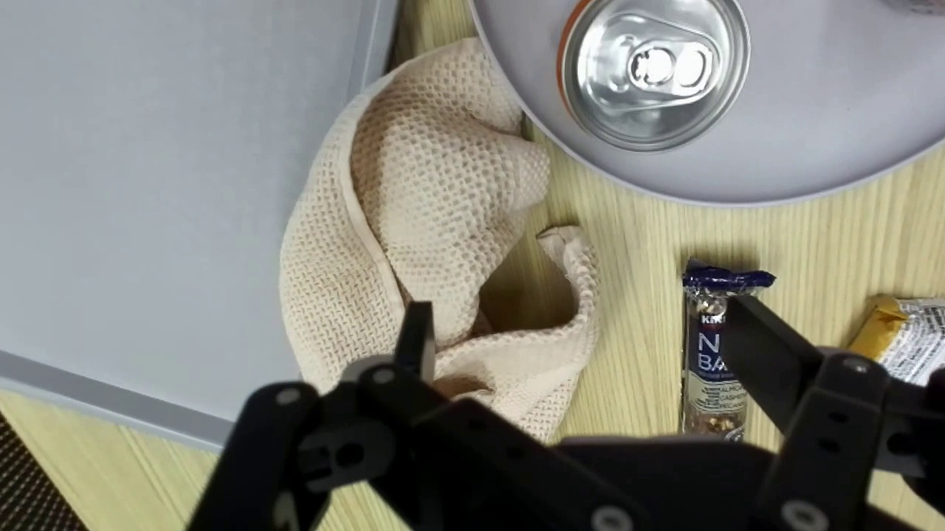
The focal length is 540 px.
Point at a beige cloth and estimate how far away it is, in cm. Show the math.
Position in the image: (428, 179)
Edge pixels: (302, 194), (592, 257)
Size in pixels = √((592 - 302)² + (257 - 194)²) = 297 px
Physical size ≈ 14.6 cm
Distance from the camera = focal length × physical size / size in pixels = 540 × 14.6 / 297 = 26.5 cm
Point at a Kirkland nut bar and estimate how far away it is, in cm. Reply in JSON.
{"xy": [713, 411], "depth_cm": 32.1}
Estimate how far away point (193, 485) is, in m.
0.443
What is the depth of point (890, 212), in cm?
27.7
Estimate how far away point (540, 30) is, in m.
0.253
